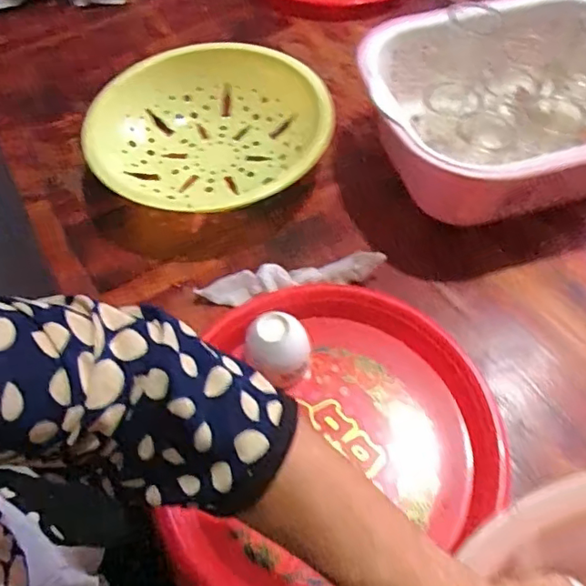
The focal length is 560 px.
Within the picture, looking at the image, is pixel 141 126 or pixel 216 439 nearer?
pixel 216 439

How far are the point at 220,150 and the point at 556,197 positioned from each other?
1.179 feet

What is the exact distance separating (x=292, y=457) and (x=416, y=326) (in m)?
0.237

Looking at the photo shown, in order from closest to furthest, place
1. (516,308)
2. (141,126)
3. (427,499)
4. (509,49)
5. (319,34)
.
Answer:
(427,499)
(516,308)
(509,49)
(141,126)
(319,34)

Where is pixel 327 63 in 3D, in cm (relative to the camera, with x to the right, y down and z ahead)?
(4.6, -31.0, 72.2)

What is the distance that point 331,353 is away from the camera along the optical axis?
0.487 meters

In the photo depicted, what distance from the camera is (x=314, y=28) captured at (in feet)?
2.512

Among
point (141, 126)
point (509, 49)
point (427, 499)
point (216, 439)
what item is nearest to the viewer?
point (216, 439)

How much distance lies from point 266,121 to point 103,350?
1.524 ft

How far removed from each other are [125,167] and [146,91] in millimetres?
103

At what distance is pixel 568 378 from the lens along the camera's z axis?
0.483m

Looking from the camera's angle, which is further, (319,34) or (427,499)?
(319,34)

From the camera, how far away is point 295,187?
0.610 meters

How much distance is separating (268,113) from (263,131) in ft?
0.076

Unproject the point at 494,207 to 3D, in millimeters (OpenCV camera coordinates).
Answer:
(183, -80, 506)

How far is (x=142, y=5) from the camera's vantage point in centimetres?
79.9

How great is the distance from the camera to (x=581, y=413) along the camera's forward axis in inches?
18.41

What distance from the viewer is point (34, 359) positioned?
0.758 ft

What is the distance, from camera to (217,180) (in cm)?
61.1

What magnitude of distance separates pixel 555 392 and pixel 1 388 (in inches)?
16.61

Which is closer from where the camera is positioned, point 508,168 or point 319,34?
point 508,168

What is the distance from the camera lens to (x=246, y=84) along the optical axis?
2.133ft

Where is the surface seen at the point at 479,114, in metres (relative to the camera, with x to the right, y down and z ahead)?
(0.179, -0.173, 0.523)
